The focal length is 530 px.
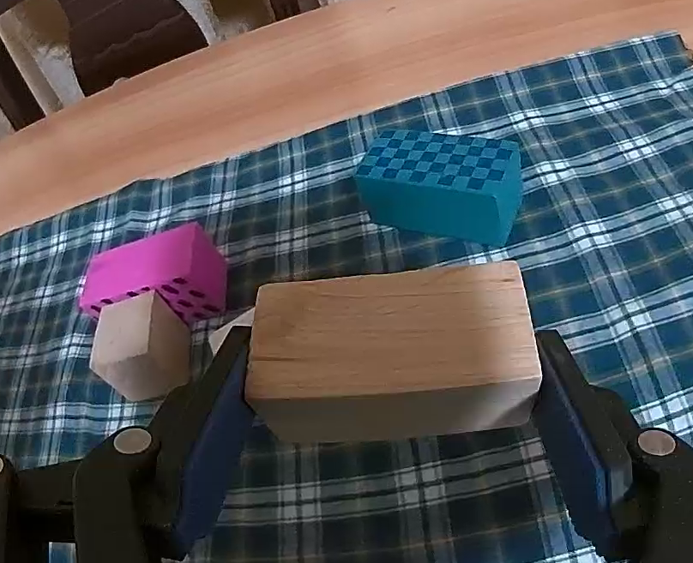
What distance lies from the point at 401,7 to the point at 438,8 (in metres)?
0.03

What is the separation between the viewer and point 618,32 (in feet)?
0.82

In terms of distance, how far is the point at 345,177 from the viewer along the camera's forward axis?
24.4 cm

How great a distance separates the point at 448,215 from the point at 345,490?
4.13 inches

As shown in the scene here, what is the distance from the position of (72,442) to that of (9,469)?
14.4cm

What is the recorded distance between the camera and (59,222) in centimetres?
29.2

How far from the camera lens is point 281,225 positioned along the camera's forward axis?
239mm

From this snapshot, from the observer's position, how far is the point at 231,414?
98mm

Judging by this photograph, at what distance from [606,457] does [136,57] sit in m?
0.52

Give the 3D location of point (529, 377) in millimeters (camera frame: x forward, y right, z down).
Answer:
(98, 35, 20)

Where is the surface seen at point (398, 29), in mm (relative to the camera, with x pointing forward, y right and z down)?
(320, 33, -166)

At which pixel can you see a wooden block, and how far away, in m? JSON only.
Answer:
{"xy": [395, 348], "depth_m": 0.107}

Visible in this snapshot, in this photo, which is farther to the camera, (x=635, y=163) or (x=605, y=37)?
(x=605, y=37)

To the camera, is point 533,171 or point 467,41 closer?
point 533,171

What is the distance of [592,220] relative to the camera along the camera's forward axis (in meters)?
0.19

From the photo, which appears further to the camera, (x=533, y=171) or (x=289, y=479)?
(x=533, y=171)

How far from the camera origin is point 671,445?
0.241 feet

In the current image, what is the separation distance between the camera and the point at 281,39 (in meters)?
0.36
